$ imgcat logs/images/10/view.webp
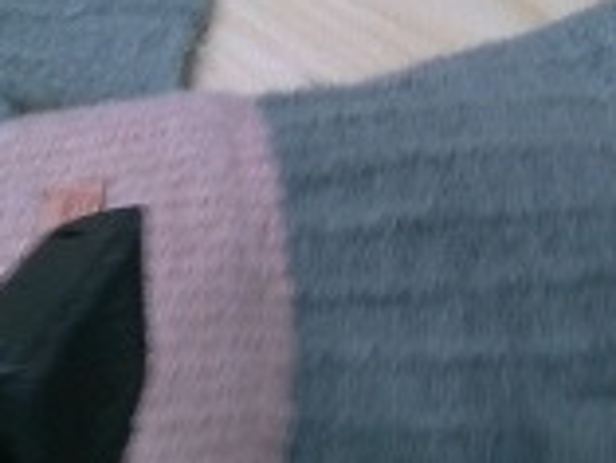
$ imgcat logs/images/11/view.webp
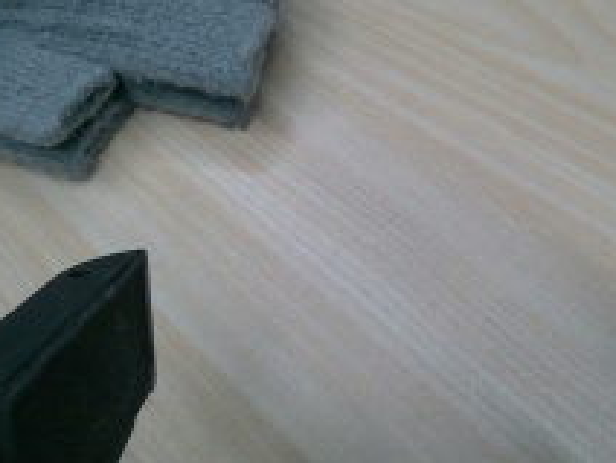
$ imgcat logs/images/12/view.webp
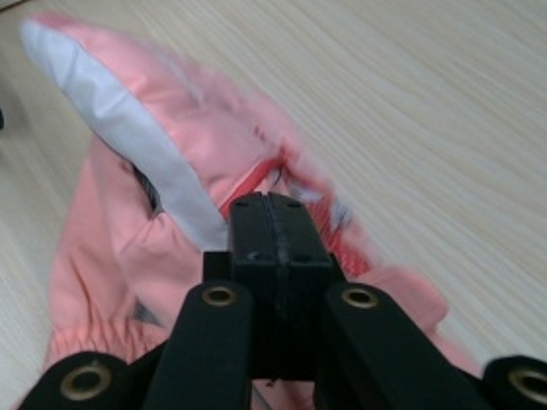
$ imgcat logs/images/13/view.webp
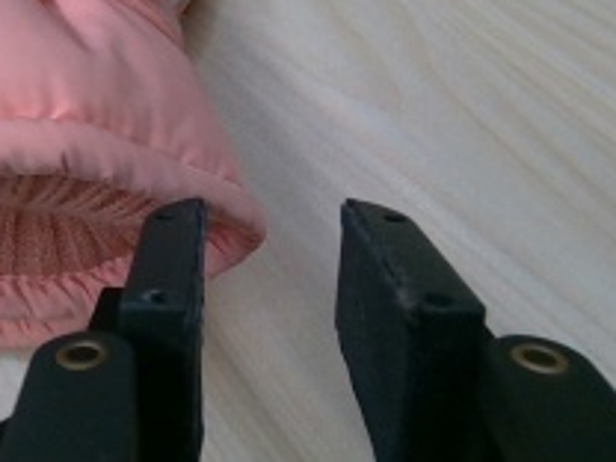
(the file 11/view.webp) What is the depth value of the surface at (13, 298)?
Somewhere near 14.9 centimeters.
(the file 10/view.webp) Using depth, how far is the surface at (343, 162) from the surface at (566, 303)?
About 4.4 centimeters.
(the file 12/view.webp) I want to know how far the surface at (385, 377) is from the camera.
Depth: 5.6 centimeters.
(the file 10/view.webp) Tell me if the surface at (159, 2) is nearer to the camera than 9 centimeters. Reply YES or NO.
NO
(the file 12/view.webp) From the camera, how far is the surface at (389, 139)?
Somewhere near 28.6 centimeters.
